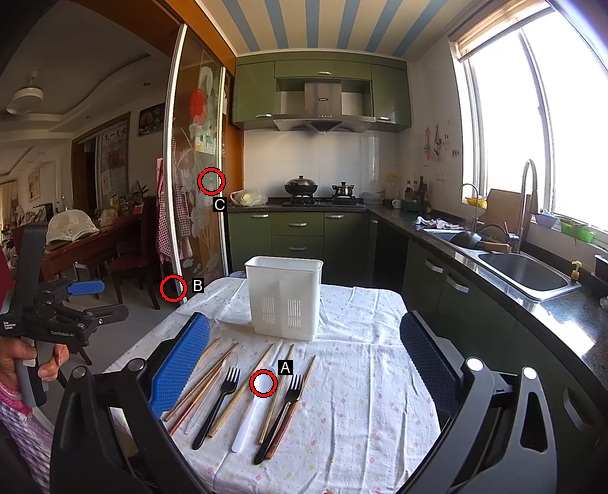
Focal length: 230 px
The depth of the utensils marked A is 0.34 metres.
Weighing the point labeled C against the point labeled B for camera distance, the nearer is the point labeled C.
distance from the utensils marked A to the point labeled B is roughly 2.15 metres
